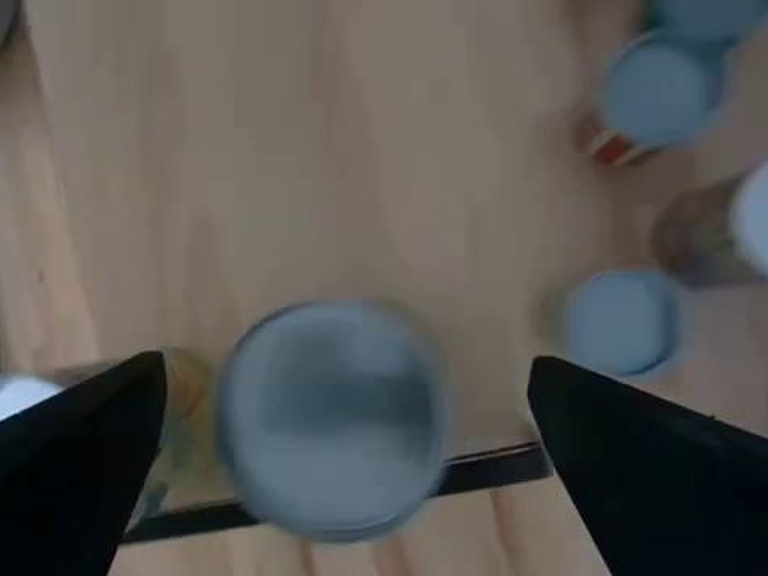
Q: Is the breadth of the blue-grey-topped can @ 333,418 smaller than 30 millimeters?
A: nope
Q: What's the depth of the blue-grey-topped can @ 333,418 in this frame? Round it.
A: I'd say 6 inches.
